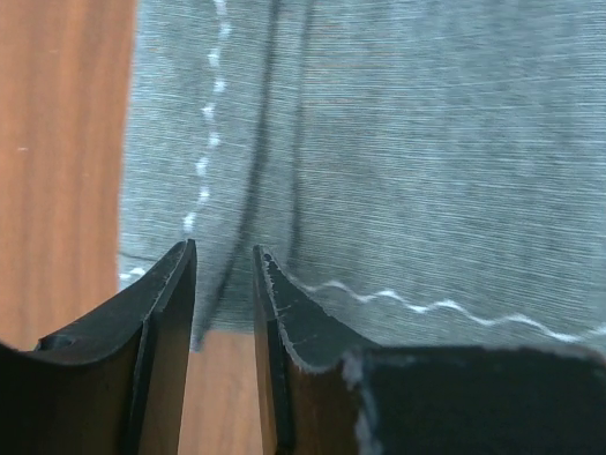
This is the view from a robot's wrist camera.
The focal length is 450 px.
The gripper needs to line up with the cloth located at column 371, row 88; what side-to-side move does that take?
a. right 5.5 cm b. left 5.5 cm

a. right 5.5 cm

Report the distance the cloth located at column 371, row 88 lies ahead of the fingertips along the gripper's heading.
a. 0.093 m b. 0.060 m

b. 0.060 m

